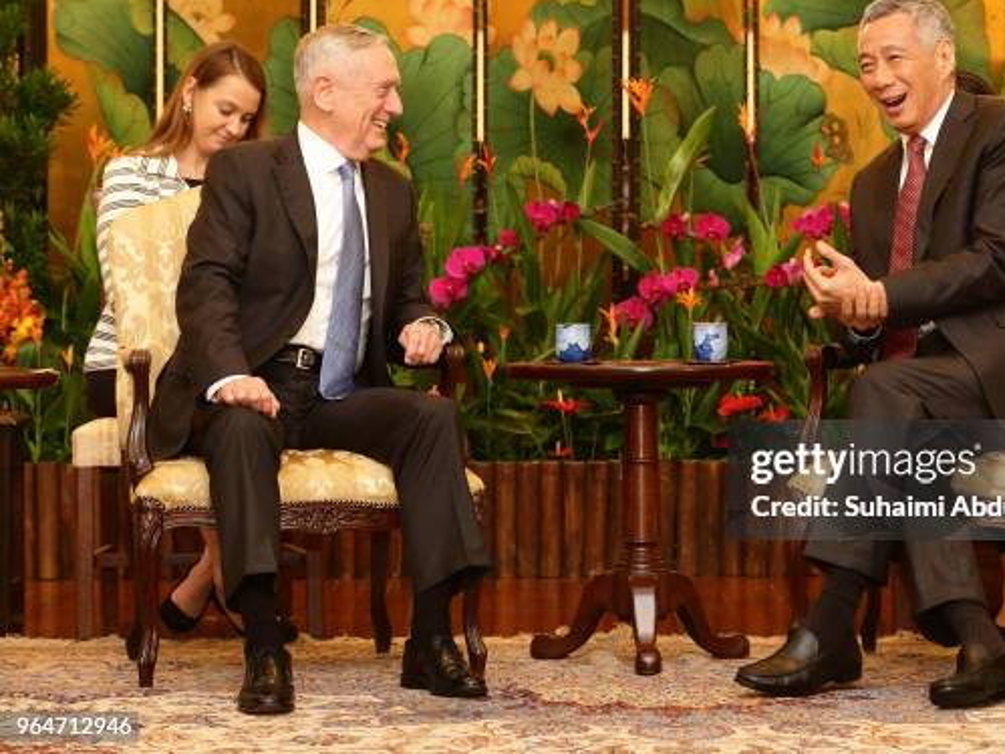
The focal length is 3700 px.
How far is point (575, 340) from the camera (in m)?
8.603
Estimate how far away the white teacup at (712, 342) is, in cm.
861.0
